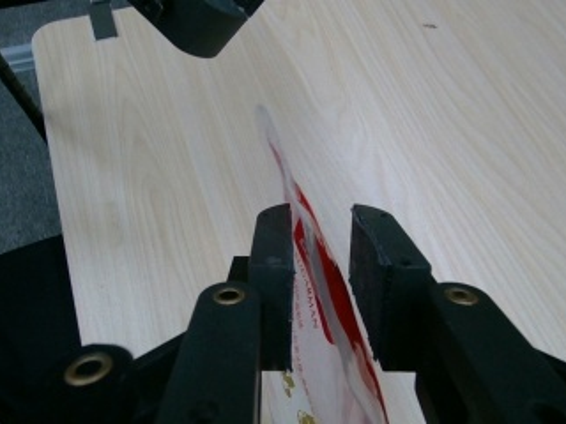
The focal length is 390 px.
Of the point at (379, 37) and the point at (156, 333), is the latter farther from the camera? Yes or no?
no
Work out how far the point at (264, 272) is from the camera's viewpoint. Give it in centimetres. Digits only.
7.5
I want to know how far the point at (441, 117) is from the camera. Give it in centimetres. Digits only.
34.9
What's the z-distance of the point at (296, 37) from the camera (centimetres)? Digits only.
37.8
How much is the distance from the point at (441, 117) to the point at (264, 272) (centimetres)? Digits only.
32.7
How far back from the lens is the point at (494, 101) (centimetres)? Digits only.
36.0
